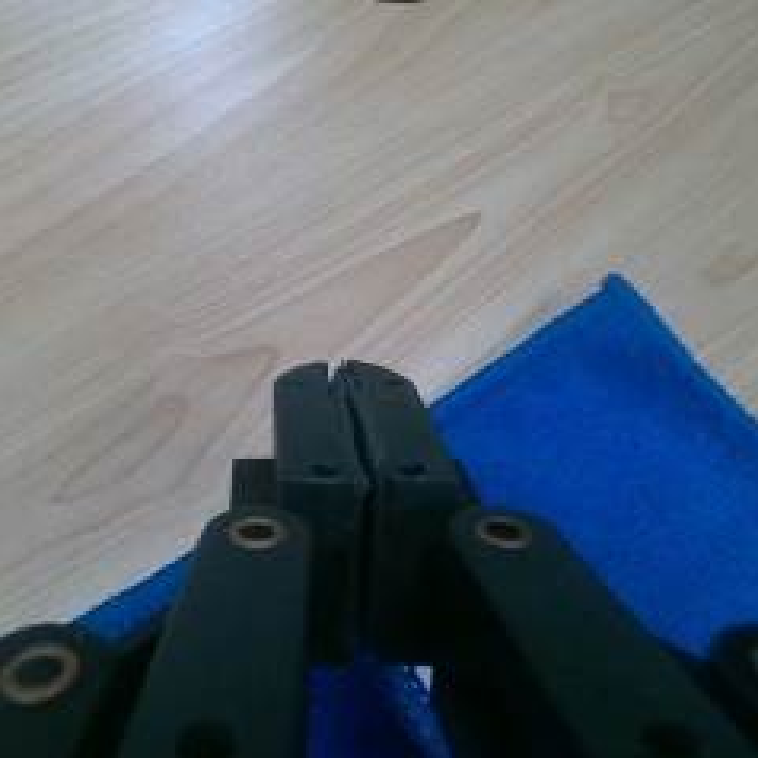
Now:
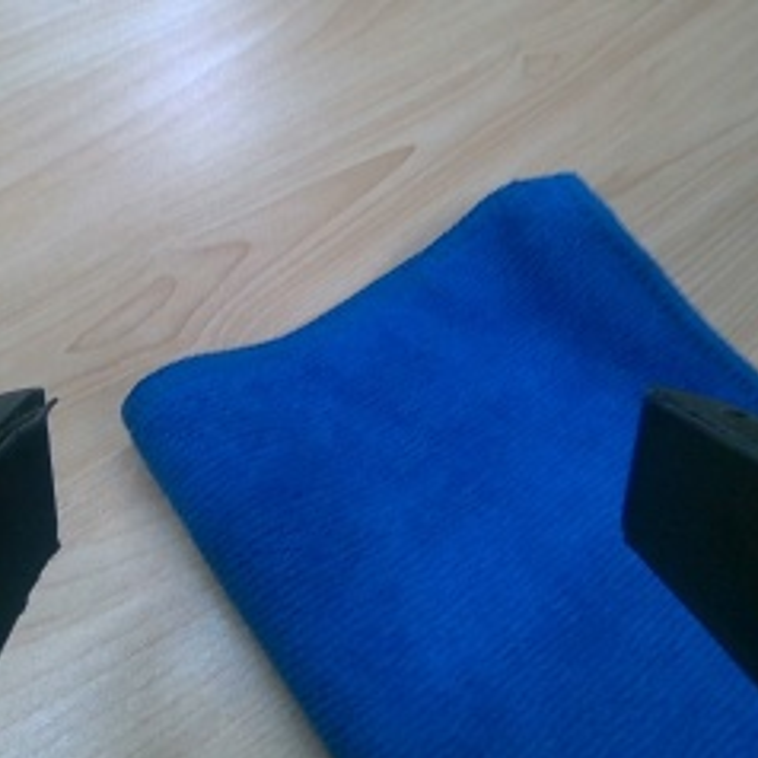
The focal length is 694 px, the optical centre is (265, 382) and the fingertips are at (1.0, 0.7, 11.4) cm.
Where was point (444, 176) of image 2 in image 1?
[517, 255]
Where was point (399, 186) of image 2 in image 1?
[462, 269]
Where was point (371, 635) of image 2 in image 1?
out of view
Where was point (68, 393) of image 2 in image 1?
[51, 563]
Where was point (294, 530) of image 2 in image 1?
out of view
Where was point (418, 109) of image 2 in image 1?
[483, 164]
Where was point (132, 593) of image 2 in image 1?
out of view
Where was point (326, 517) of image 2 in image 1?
out of view
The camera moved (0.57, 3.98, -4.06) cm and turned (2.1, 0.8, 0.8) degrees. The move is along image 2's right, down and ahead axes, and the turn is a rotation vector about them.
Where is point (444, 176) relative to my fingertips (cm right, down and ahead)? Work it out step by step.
Match in image 1: (517, 255)
Lens distortion: small
With the camera's turn undone = (517, 255) rotated by (-2.1, -0.8, -0.8) degrees = (503, 278)
Disparity in y = 278 - 176 = 102 px
Pixels from centre = 278 - 382 = -104 px
Depth = (focal length · move down - pixels from centre · move ahead) / disparity = (694 · 3.98 - (-104) · (-4.06)) / 102 = (2762.12 - 422.24) / 102 = 2339.88 / 102 = 22.9 cm
Right of the camera = (x - centre x) · depth / focal length = (444 - 265) · 22.9 / 694 = 5.9 cm
Down from the camera = (y - centre y) · depth / focal length = (176 - 382) · 22.9 / 694 = -6.8 cm
Offset = (right, down, depth) - fingertips = (5.9, -6.8, 22.9) - (1.0, 0.7, 11.4) = (4.9, -7.5, 11.5) cm
Would the fingertips close on that exact spot? no
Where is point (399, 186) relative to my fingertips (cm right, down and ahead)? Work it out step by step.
Match in image 1: (462, 269)
Lens distortion: small
With the camera's turn undone = (462, 269) rotated by (-2.1, -0.8, -0.8) degrees = (449, 293)
Disparity in y = 293 - 186 = 107 px
Pixels from centre = 293 - 382 = -89 px
Depth = (focal length · move down - pixels from centre · move ahead) / disparity = (694 · 3.98 - (-89) · (-4.06)) / 107 = (2762.12 - 361.34) / 107 = 2400.78 / 107 = 22.4 cm
Right of the camera = (x - centre x) · depth / focal length = (399 - 265) · 22.4 / 694 = 4.3 cm
Down from the camera = (y - centre y) · depth / focal length = (186 - 382) · 22.4 / 694 = -6.3 cm
Offset = (right, down, depth) - fingertips = (4.3, -6.3, 22.4) - (1.0, 0.7, 11.4) = (3.3, -7.0, 11.0) cm
Would the fingertips close on that exact spot? no
